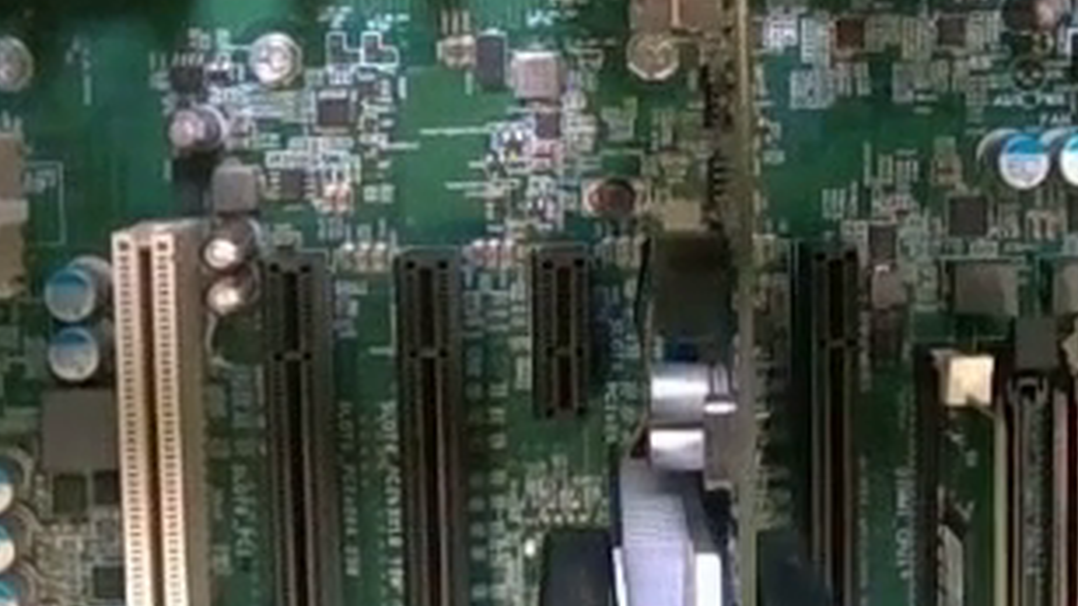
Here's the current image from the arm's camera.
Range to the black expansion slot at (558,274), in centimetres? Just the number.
21.1

